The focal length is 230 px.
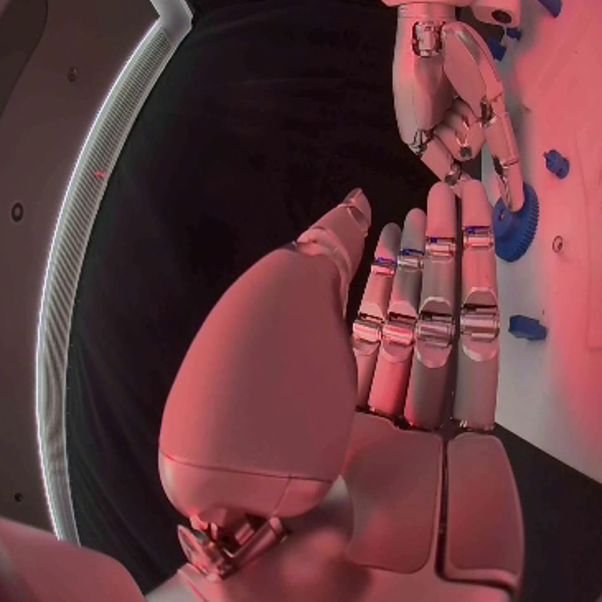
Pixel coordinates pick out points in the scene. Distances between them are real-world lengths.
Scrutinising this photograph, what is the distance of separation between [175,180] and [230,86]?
0.365 metres

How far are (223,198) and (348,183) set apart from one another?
15.40 inches

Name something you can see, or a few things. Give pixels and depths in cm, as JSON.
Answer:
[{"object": "gear", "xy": [517, 221], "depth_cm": 12.8}]

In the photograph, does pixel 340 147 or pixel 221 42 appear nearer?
pixel 340 147

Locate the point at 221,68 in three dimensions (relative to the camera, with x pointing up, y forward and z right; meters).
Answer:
(0.790, 0.735, -0.367)

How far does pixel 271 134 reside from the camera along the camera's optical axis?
0.630 meters

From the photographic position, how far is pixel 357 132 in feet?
1.814

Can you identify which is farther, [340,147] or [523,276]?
[340,147]

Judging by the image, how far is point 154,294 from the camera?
73.6cm

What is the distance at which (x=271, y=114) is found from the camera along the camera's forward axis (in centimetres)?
63.6

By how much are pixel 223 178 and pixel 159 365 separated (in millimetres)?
566

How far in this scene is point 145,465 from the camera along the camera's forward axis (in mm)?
735

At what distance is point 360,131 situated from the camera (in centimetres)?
55.0

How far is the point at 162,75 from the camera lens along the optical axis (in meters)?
0.895

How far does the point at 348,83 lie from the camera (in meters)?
0.566

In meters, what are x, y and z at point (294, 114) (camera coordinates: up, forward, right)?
(0.467, 0.611, -0.030)

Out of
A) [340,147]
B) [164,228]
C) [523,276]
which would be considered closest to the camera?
[523,276]

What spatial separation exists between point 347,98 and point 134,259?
36.48 inches
